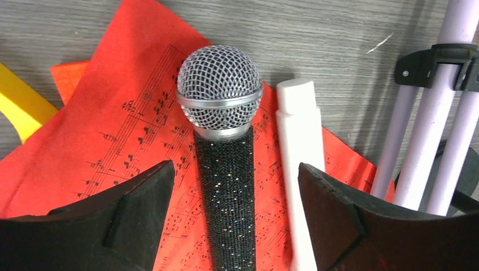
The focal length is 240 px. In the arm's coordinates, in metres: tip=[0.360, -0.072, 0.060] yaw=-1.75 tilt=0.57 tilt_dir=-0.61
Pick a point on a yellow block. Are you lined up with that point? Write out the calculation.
Yellow block: pixel (25, 107)
Spot straight below the gripper: (234, 166)
Error right in the picture: about -0.109 m
Error up in the picture: about 0.038 m
Picture right, in the arm's axes = (cos(yaw), sin(yaw)) = (cos(-1.75), sin(-1.75)) = (-0.178, -0.984)
Picture up, in the arm's axes = (-sin(yaw), cos(yaw)) = (0.984, -0.178)
Move = error right * picture right + error up * picture up = -0.109 * (-0.178, -0.984) + 0.038 * (0.984, -0.178) = (0.057, 0.100) m
Target = tip + move = (0.360, -0.072) + (0.057, 0.100) = (0.417, 0.028) m
Length of the move = sqrt(0.057^2 + 0.100^2) = 0.115 m
Lined up (within 0.02 m)? 0.115 >= 0.02, so no
